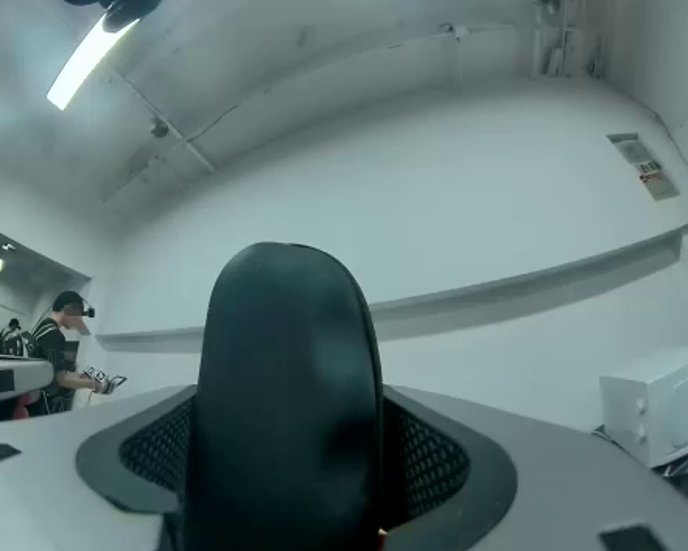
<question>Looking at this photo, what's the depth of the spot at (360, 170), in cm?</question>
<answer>149.7 cm</answer>
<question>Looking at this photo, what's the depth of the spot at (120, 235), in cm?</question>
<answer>225.1 cm</answer>
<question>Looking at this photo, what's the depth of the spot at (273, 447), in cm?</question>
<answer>7.5 cm</answer>
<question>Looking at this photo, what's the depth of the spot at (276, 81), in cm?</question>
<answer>149.5 cm</answer>
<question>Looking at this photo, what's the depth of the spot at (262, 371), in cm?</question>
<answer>8.6 cm</answer>
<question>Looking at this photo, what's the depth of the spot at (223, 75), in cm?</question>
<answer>136.0 cm</answer>
